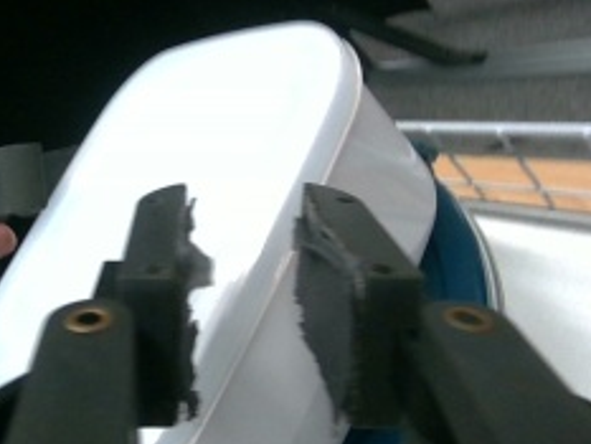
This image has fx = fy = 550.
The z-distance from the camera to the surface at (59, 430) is 1.9 inches.
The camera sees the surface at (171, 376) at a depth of 2.9 inches.
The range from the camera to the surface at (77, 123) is 46.3 inches.
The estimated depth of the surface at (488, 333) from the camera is 2.8 inches.
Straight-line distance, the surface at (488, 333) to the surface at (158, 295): 1.6 inches.
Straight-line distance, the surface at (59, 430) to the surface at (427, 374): 1.6 inches.
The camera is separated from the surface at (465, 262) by 6.3 inches.
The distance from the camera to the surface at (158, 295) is 2.8 inches.
